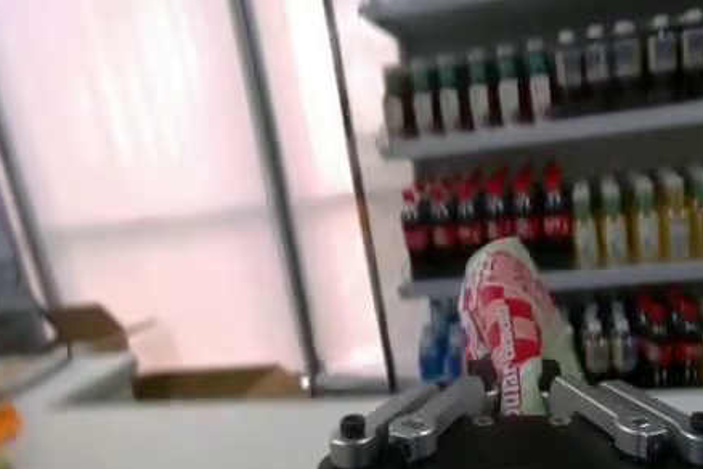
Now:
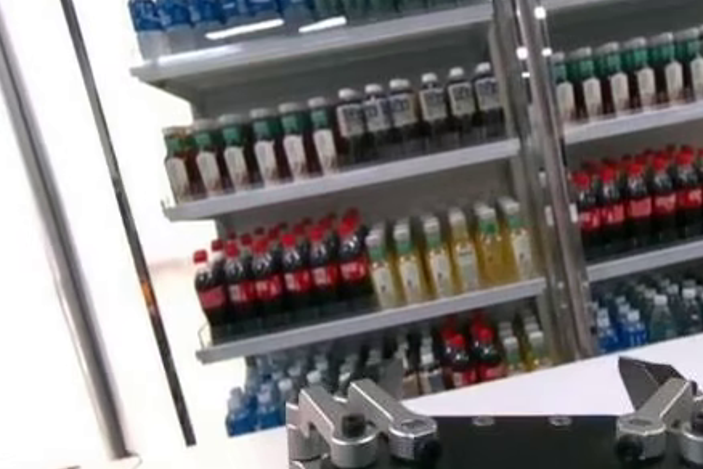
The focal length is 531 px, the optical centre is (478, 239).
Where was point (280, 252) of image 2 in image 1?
[483, 199]
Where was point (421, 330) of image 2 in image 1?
[611, 294]
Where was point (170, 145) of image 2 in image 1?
[389, 83]
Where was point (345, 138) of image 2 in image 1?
[562, 86]
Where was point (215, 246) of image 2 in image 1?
[420, 186]
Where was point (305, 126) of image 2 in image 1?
[522, 69]
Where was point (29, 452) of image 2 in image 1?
[242, 347]
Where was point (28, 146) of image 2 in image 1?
[254, 79]
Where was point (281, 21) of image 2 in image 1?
out of view
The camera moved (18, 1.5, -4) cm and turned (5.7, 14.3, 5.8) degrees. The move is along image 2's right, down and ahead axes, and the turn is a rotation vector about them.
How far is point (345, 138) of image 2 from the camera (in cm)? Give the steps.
In image 1: (562, 86)
Lens distortion: small
Corrected for the turn = (562, 86) rotated by (-5.7, -14.3, -5.8) degrees = (416, 142)
Parallax in x = 416 - 345 = 71 px
Pixels from centre = 416 - 478 = -62 px
Depth = (focal length * move right - pixels from centre * move ahead) / parallax = (531 * 18 - (-62) * (-4)) / 71 = (9558 - 248) / 71 = 9310 / 71 = 131.1 cm
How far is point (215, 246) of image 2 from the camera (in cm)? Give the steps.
In image 1: (420, 186)
Lens distortion: small
Corrected for the turn = (420, 186) rotated by (-5.7, -14.3, -5.8) degrees = (277, 251)
Parallax in x = 277 - 215 = 62 px
Pixels from centre = 277 - 478 = -201 px
Depth = (focal length * move right - pixels from centre * move ahead) / parallax = (531 * 18 - (-201) * (-4)) / 62 = (9558 - 804) / 62 = 8754 / 62 = 141.2 cm
